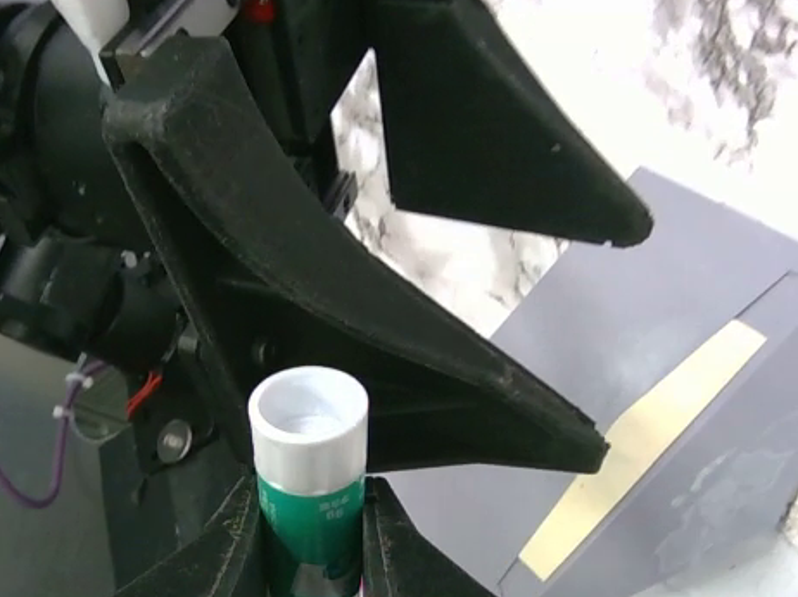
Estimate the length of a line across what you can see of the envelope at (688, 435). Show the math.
Actual size ~ 15.6 cm
Opposite edges: (518, 309), (787, 508)
Size in pixels = sqrt((787 - 518)**2 + (508 - 309)**2) = 335 px
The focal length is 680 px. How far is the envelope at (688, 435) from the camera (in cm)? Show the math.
Depth = focal length * actual size / size in pixels = 680 * 15.6 / 335 = 31.7 cm
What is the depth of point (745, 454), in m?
0.27
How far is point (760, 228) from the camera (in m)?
0.31
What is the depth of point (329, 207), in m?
0.20
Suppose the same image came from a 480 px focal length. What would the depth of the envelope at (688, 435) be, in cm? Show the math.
Depth = focal length * actual size / size in pixels = 480 * 15.6 / 335 = 22.4 cm
